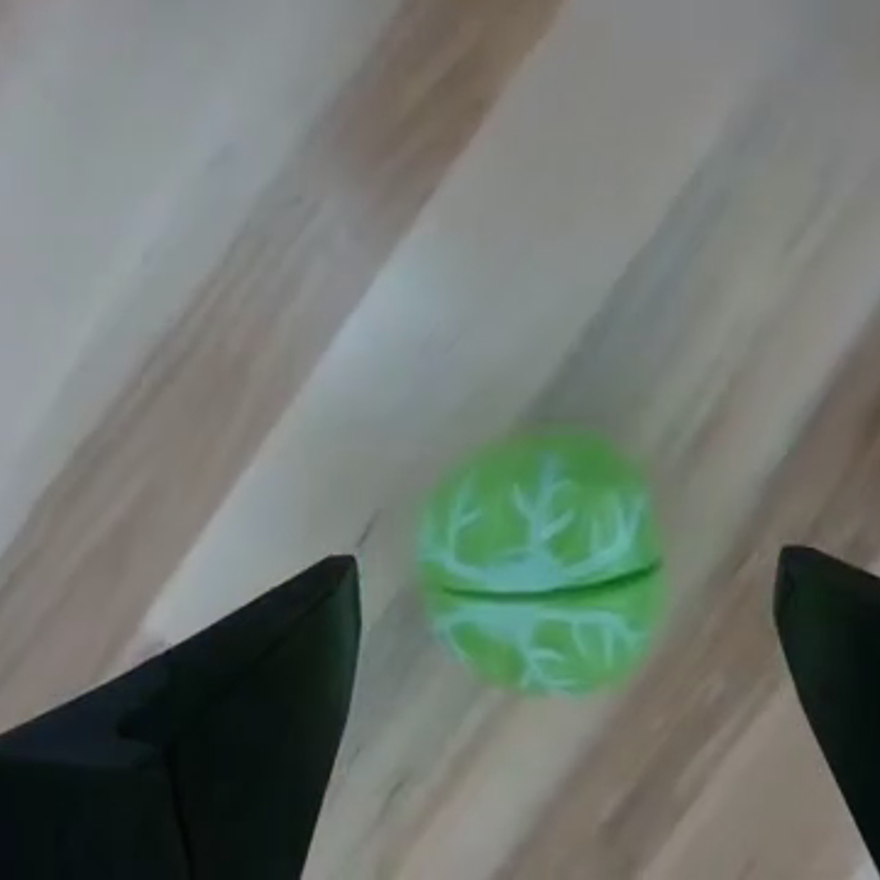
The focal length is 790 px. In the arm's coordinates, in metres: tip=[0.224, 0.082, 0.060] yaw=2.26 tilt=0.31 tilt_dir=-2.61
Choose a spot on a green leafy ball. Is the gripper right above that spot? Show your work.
Green leafy ball: at (539, 595)
Spot straight below the gripper: (538, 545)
Offset right in the image ≈ 0.000 m
Offset up in the image ≈ -0.009 m
Image right, in the arm's axes = (cos(yaw), sin(yaw)) = (cos(2.26), sin(2.26)) = (-0.636, 0.772)
Image up, in the arm's axes = (-sin(yaw), cos(yaw)) = (-0.772, -0.636)
Move = offset right × image right + offset up × image up = 0.000 × (-0.636, 0.772) + (-0.009) × (-0.772, -0.636) = (0.007, 0.006) m
New position = tip + move = (0.224, 0.082) + (0.007, 0.006) = (0.231, 0.088) m
Distance to move = √(0.007² + 0.006²) = 0.009 m
Lined up (within 0.02 m)? 0.009 < 0.02, so yes
